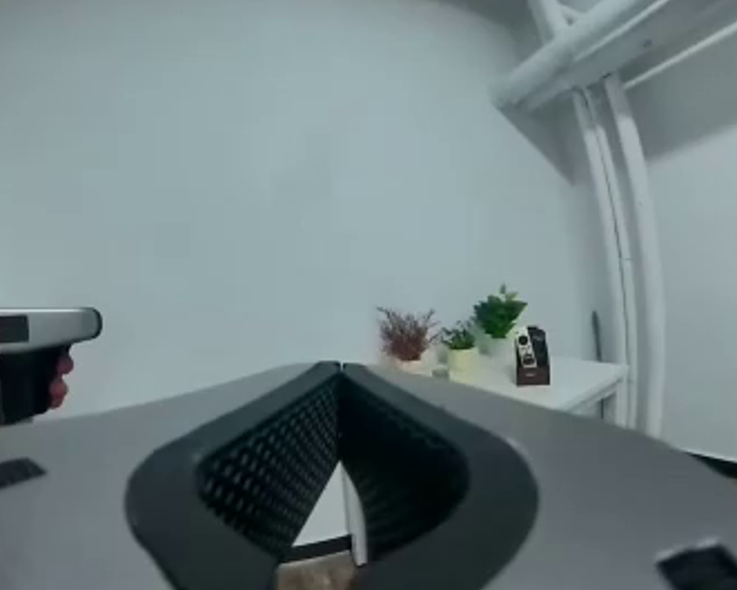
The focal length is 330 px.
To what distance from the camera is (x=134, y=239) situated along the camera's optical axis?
1.017 m

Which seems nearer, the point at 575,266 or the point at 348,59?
the point at 348,59

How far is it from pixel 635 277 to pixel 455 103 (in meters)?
1.216

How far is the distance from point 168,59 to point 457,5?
166.7 cm

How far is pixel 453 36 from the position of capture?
1484mm

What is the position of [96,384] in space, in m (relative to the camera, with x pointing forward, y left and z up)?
(1.001, 0.927, -0.366)

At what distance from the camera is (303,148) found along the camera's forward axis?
1216 mm

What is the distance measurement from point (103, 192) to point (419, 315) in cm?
131.5

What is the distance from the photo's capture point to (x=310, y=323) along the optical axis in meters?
1.262

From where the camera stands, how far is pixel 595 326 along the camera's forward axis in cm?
186.2

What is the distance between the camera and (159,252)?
3.453ft

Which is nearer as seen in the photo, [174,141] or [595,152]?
[174,141]

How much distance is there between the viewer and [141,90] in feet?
3.171

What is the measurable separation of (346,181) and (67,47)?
4.414 ft

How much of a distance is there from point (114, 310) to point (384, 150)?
4.020ft

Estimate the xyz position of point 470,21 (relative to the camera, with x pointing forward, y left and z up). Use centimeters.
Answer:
(153.5, -65.7, 156.7)

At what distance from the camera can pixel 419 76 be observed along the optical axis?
140.5 cm

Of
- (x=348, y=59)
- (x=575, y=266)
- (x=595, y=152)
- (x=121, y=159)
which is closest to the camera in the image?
(x=121, y=159)

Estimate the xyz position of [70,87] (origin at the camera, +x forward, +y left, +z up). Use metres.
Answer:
(0.855, 1.178, 0.738)

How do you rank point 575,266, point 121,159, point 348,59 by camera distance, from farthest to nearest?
point 575,266
point 348,59
point 121,159

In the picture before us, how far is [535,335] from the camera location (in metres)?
1.104

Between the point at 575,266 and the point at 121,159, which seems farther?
the point at 575,266

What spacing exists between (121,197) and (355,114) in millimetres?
996
